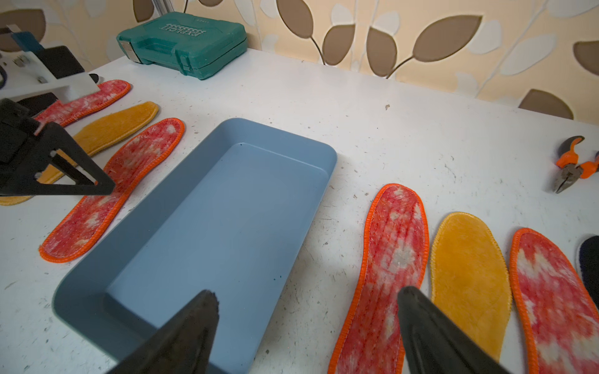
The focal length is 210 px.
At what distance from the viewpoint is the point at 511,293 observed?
0.723 feet

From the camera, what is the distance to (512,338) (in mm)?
198

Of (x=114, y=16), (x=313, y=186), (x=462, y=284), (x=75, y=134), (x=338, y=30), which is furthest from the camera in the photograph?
(x=114, y=16)

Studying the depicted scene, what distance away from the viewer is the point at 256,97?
0.44 meters

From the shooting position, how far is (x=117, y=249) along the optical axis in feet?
0.72

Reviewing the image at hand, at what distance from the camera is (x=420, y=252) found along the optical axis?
23.9 cm

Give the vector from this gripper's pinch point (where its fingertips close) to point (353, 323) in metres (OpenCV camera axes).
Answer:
(0.047, 0.075, 0.105)

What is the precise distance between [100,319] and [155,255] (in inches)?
2.51

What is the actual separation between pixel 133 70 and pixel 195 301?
638 mm

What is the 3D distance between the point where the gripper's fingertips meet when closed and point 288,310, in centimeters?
13.5

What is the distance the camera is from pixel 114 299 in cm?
21.3

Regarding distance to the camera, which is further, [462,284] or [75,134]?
[75,134]

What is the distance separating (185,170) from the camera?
0.28 m

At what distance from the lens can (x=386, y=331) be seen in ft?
0.65

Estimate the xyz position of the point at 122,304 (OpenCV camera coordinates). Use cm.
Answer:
(-18.3, 11.3, 21.1)

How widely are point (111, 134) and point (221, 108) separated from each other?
188 mm

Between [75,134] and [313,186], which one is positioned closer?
[313,186]

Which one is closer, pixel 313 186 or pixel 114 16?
pixel 313 186

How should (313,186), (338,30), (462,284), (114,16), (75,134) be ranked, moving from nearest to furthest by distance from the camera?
(462,284) → (313,186) → (75,134) → (338,30) → (114,16)

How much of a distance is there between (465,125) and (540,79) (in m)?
0.17

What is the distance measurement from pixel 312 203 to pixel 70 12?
706 mm

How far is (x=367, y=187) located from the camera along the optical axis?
0.30 metres

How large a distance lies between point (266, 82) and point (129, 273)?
412 millimetres

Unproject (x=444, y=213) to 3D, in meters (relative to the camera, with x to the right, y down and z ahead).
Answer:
(0.188, 0.037, 0.281)

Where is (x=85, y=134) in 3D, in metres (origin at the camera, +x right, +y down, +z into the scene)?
(-0.380, -0.078, 0.363)

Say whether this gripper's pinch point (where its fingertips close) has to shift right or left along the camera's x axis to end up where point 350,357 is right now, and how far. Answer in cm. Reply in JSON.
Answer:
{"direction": "right", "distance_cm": 4.0}

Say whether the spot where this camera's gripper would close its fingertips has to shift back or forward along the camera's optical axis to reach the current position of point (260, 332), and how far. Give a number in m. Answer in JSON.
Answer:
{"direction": "forward", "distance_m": 0.104}
